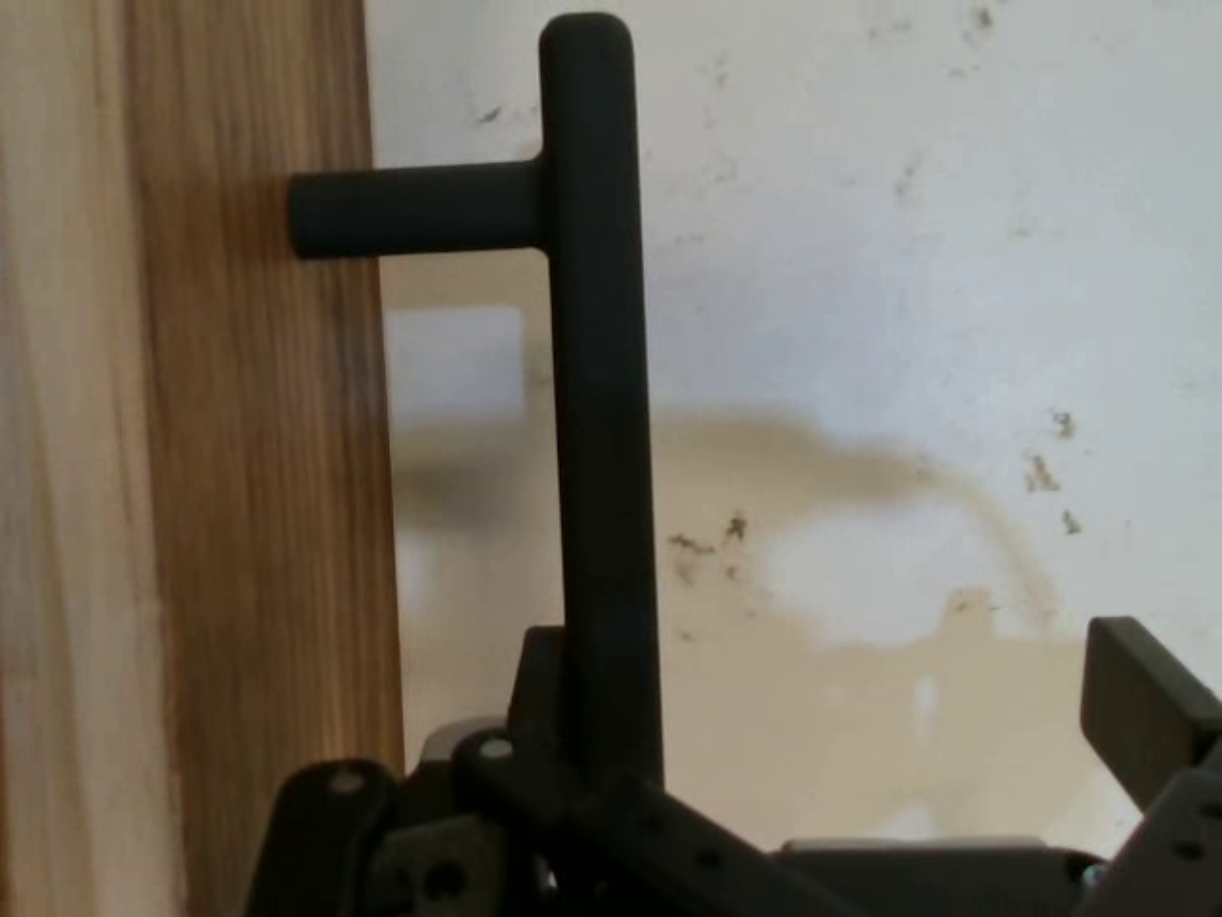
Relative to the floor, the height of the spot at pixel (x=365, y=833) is 14.0 cm.
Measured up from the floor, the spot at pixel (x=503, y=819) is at 13.0 cm.
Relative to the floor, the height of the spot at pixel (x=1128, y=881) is 14.7 cm.
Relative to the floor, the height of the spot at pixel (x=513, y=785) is 13.0 cm.
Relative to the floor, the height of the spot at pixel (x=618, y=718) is 7.0 cm.
